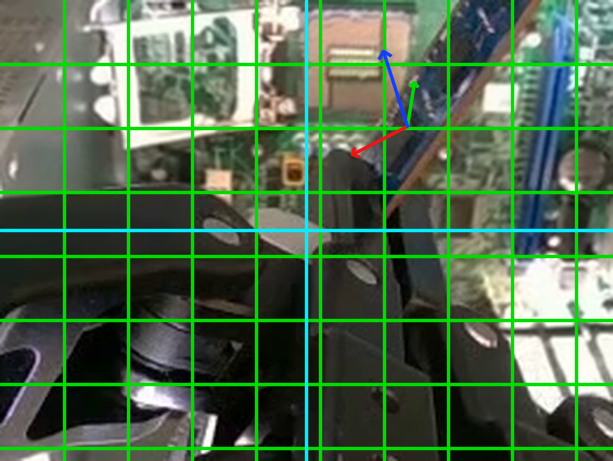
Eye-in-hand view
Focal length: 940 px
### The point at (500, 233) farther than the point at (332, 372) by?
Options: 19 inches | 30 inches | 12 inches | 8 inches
12 inches

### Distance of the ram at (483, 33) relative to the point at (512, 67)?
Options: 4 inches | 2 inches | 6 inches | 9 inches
9 inches

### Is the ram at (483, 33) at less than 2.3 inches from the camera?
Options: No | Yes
No

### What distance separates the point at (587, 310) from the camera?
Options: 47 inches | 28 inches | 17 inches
17 inches

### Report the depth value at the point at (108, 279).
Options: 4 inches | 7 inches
4 inches

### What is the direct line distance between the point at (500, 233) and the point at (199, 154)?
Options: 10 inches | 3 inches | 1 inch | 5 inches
5 inches

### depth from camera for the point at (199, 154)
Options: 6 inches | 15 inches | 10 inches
15 inches

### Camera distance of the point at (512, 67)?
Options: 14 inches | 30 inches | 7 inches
14 inches

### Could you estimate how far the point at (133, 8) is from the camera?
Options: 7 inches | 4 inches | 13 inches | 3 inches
13 inches

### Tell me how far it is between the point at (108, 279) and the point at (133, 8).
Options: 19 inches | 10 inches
10 inches

